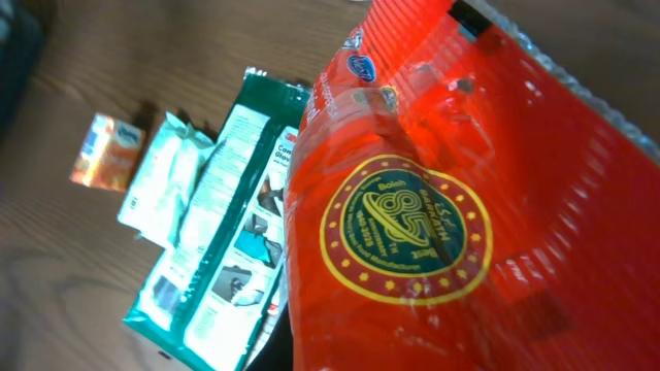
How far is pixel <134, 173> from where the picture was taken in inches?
14.9 inches
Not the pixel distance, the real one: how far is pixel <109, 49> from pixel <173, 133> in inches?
7.0 inches
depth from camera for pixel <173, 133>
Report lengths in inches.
14.0 inches
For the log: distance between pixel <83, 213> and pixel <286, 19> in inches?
13.0 inches
